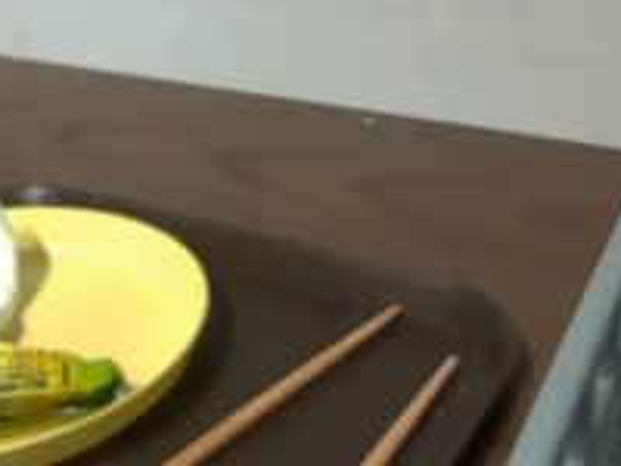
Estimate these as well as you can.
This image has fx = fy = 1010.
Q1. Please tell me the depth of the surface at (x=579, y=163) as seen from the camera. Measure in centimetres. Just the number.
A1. 58.6

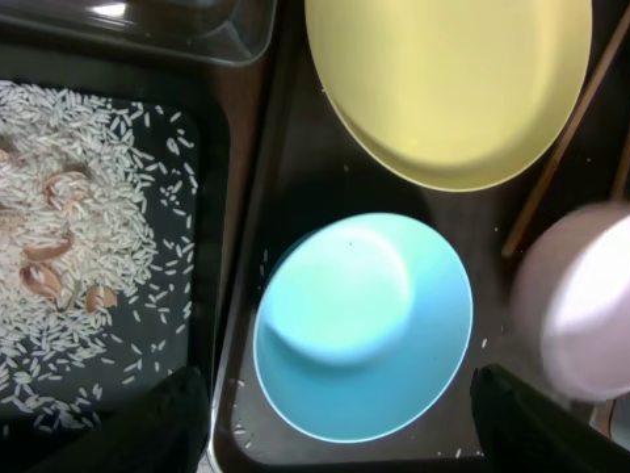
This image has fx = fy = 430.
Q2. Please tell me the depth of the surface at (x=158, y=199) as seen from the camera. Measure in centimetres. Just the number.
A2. 21.4

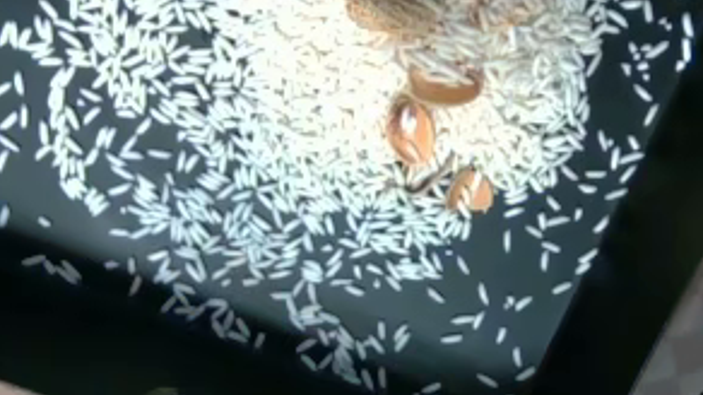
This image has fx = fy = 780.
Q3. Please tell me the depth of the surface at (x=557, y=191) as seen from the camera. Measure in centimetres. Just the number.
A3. 22.1

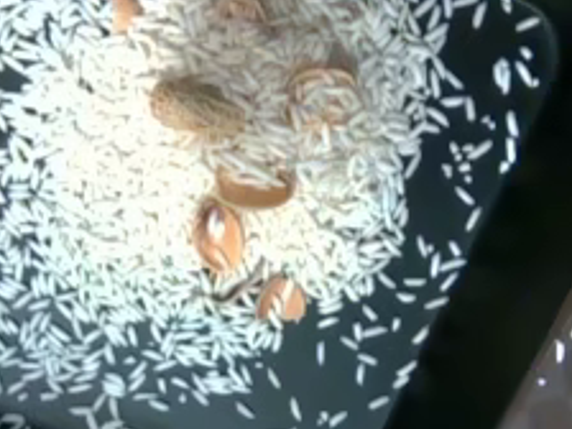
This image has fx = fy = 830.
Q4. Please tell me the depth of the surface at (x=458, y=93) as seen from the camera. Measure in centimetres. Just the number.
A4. 21.8

